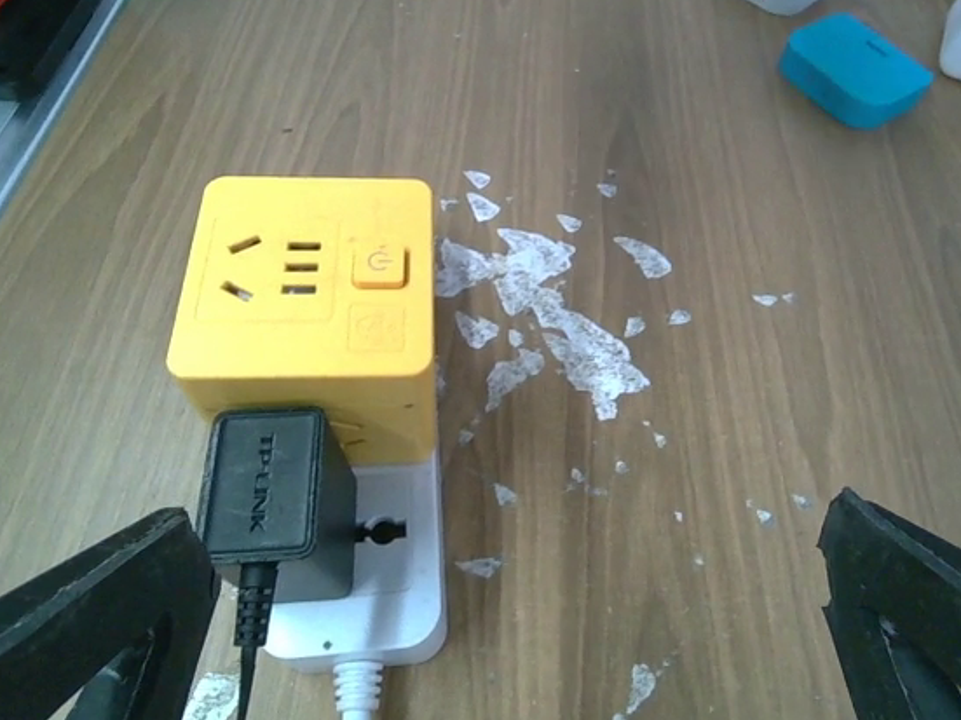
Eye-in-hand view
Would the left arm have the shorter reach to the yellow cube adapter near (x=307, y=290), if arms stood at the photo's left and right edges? yes
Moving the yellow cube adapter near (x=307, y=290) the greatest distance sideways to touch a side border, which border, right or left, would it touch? right
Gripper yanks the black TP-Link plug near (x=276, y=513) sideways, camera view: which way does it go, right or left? right
